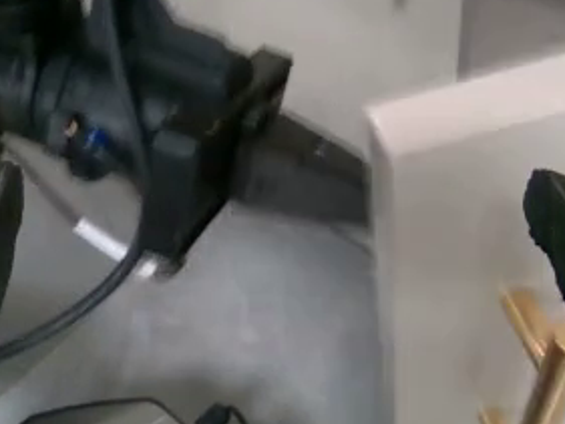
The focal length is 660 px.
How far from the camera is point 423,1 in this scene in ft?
1.798

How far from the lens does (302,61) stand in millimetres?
725

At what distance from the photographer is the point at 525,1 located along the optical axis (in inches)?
19.50

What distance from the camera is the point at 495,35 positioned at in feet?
1.761

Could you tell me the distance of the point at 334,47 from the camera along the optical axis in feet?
2.212

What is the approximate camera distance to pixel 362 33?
0.629 m

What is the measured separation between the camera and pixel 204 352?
763 millimetres
